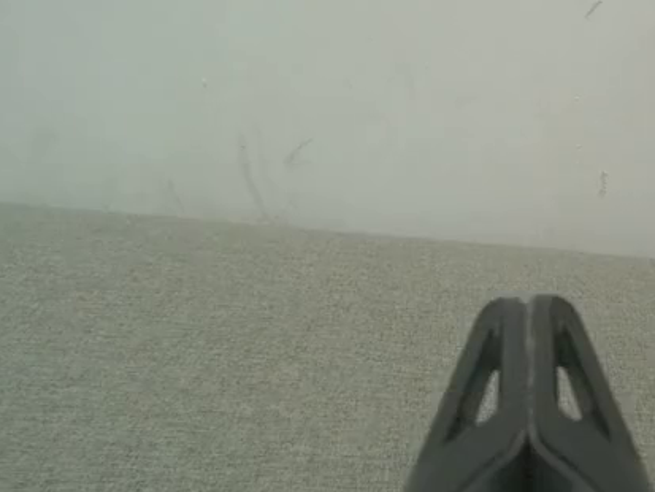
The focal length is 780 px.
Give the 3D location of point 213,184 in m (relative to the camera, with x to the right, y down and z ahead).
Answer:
(-0.081, -0.045, 0.620)

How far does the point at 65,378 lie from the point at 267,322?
0.258 ft

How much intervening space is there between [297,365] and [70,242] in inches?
6.86

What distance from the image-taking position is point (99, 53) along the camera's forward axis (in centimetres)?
58.3

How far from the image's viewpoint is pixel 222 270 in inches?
16.44

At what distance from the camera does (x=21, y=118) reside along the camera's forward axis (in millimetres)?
622

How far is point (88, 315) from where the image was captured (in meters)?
0.38

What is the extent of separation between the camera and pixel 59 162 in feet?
2.08

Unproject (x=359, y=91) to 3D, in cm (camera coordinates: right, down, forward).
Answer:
(2.1, -10.7, 55.8)

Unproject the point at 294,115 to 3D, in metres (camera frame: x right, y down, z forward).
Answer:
(-0.023, -0.092, 0.578)

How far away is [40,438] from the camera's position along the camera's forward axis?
0.30 m

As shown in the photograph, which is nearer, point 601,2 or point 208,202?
point 601,2

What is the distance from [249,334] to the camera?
1.179 ft

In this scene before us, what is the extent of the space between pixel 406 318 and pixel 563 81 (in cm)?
24.6

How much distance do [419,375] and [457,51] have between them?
0.912 feet

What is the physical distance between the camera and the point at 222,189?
0.62m

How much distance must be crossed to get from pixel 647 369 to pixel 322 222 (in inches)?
13.38

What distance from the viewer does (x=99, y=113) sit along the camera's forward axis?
60.7cm

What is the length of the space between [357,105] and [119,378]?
0.953 feet
